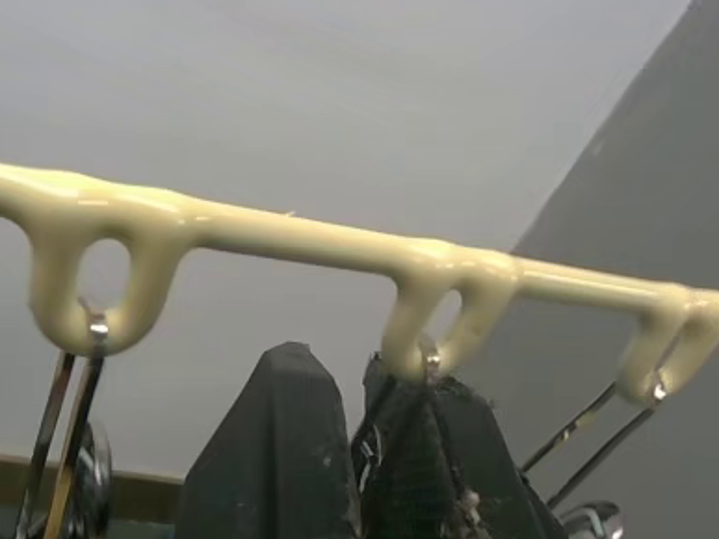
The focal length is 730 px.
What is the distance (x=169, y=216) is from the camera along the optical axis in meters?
0.08

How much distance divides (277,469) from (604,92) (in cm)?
93.2

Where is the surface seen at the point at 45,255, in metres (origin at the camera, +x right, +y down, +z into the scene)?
(-0.034, -0.002, 0.076)

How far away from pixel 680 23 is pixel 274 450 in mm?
932

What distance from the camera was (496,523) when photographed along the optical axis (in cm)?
6.7

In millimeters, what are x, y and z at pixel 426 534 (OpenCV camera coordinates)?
(6, 26, 70)

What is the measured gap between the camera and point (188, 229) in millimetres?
81

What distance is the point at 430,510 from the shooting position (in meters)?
0.07

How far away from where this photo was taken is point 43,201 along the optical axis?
0.07 m

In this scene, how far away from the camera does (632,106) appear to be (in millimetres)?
907

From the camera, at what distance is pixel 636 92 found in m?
0.91

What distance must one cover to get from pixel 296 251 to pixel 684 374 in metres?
0.08

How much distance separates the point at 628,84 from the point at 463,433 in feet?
3.06

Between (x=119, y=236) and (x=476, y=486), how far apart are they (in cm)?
4.6

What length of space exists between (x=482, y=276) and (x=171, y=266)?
0.126ft

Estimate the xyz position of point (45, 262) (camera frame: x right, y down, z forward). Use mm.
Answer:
(-34, -1, 77)

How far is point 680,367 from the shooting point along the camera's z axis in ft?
0.42

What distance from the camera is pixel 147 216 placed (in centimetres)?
7.9
